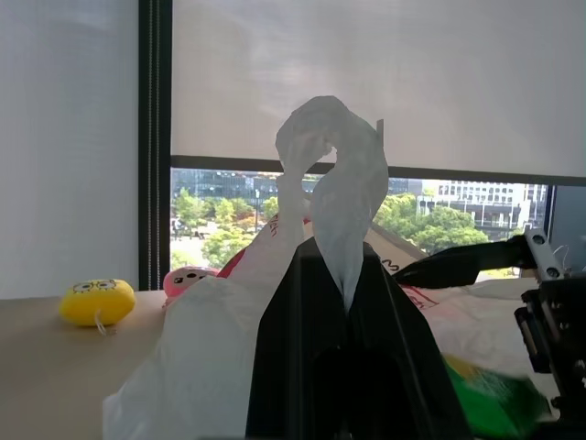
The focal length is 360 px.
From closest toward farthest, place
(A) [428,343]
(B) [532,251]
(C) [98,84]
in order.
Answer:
(A) [428,343], (B) [532,251], (C) [98,84]

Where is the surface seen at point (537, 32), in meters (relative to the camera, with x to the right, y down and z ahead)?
(0.585, -0.456, 0.861)

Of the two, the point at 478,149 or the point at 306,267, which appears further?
the point at 478,149

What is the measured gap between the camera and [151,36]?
749mm

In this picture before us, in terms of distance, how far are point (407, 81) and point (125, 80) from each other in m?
0.635

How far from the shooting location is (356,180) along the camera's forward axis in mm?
86

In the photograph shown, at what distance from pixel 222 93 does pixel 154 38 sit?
17.3 cm

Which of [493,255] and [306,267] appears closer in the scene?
[306,267]

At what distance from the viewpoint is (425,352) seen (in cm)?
6.1

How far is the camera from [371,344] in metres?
0.061

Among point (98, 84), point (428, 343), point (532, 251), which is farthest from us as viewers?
point (98, 84)

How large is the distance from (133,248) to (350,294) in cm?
82.7

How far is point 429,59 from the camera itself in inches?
33.75

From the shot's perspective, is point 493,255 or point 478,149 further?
point 478,149

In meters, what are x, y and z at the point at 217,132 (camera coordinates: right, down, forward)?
(-0.172, -0.204, 0.824)

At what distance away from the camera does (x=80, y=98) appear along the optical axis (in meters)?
0.681

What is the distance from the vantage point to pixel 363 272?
7.2cm

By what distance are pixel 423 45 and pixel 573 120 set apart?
45.0cm

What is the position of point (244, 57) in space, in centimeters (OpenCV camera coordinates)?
(-10.7, -36.5, 80.0)

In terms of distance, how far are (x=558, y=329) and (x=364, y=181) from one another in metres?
0.156

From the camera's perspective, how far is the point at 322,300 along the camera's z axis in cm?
6.7

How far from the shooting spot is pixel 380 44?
0.834 metres
